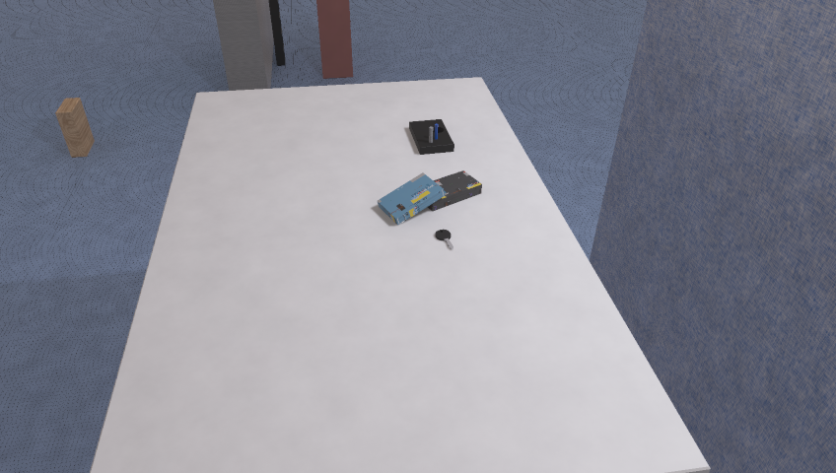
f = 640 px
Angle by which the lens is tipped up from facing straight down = 53 deg
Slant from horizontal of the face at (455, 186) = 0 deg
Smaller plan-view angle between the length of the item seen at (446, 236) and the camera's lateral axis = 70 deg
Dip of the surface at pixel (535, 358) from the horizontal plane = 0 deg
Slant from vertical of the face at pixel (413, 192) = 75 deg
